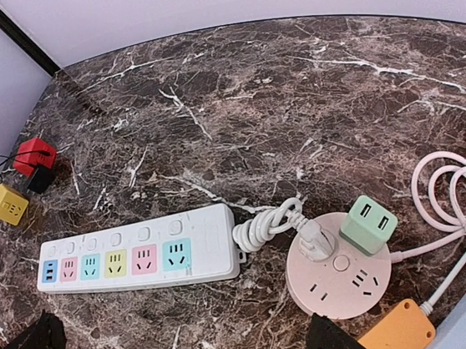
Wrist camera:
<question>If you edit the photo so the green charger and the white power strip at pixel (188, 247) trade places, would the white power strip then be on the right or left of the green charger?</question>
<answer>right</answer>
<question>After the wrist spins the camera half a turn around its viewing axis, where would the white power strip be relative to the green charger: right or left?</question>
<answer>right</answer>
<question>Were the two exactly the same model, which would appear tinier in this gripper's view, the white power strip or the green charger?</question>
<answer>the white power strip</answer>
